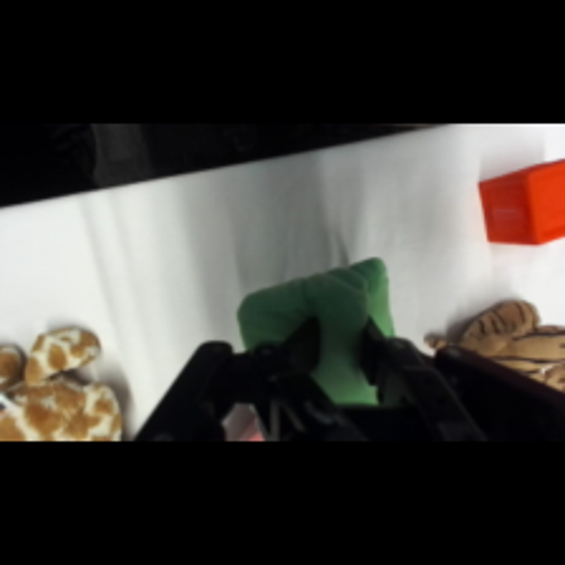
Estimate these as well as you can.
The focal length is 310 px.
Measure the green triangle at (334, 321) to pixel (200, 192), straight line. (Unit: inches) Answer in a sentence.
The segment joining the green triangle at (334, 321) and pixel (200, 192) has a length of 6.8 in.
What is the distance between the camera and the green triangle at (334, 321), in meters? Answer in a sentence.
The range from the camera to the green triangle at (334, 321) is 0.145 m.
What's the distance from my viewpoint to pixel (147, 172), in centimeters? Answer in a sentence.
Relative to the camera, pixel (147, 172) sits at a depth of 103.1 cm.
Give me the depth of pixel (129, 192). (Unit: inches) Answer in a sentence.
Pixel (129, 192) has a depth from the camera of 9.9 in.
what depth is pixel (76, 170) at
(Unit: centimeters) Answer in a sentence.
Along the camera's viewing axis, pixel (76, 170) is 102.3 cm out.
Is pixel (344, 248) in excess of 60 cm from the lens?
no
